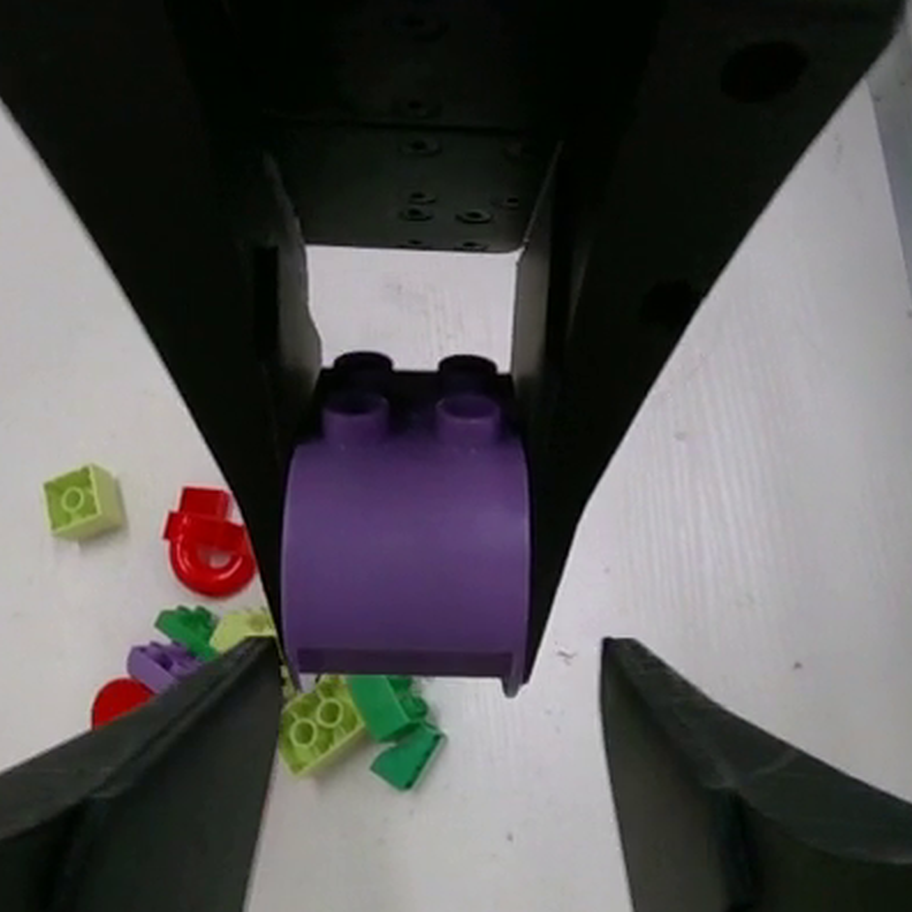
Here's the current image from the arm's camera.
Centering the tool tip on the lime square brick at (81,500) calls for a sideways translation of 0.203 m left.
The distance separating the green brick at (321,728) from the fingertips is 0.292 m.
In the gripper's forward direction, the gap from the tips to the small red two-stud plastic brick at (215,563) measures 0.216 m.
